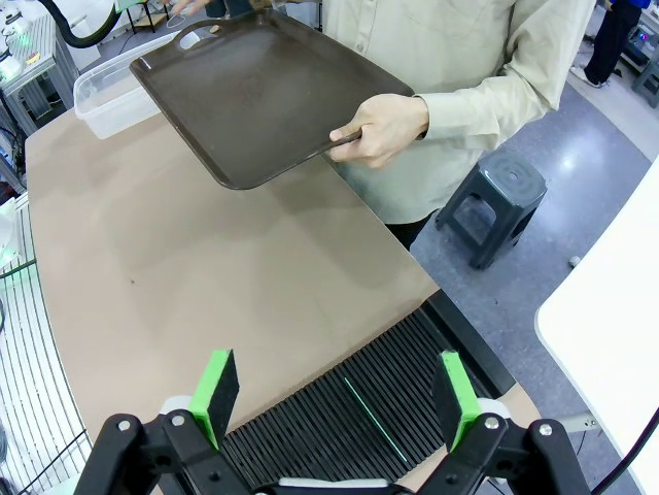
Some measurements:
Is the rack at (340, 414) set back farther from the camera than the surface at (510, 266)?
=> Nope.
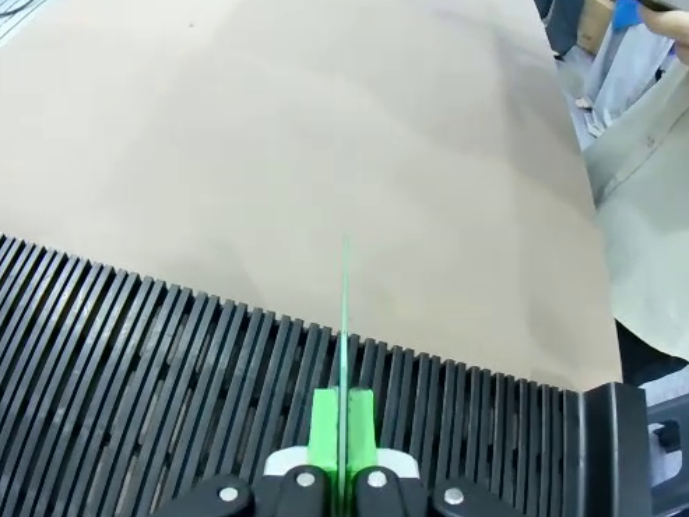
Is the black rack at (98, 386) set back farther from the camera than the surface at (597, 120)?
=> Nope.
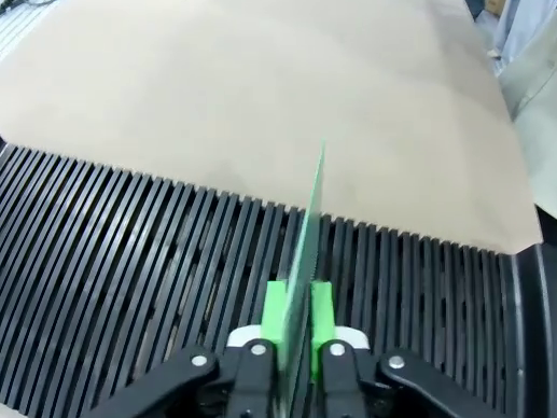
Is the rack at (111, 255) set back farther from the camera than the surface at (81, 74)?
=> Nope.
